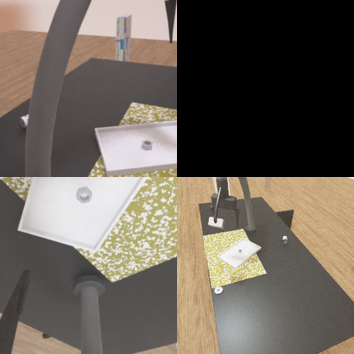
Okay, pixel (102, 236) versus the nut at (84, 198): which one's closer to the camera?
=> the nut at (84, 198)
Relative to pixel (61, 180), how far back does pixel (83, 260) sit in inches? A rough figure will do. Spell it out.
=> seven inches
Give me the range from the camera to pixel (47, 230). [inches] A rough figure will do. Spell it out.
=> eighteen inches
Give the 3D distance separating pixel (83, 260) and the nut at (84, 198). [inches] A rough figure will do. Spell it out.
=> seven inches
How far do you reckon pixel (61, 180) is from pixel (160, 182) in inches? A rough figure will do. Spell it out.
=> seven inches
Give me the depth of pixel (70, 237). [inches] A rough figure will do. Spell it out.
=> eighteen inches
Distance of pixel (147, 245) relative to pixel (70, 237) in inches? A rough figure will do. Spell it out.
=> seven inches
I'd like the distance from the camera to pixel (147, 245). [inches] A rough figure will do. Spell it out.
=> twenty inches
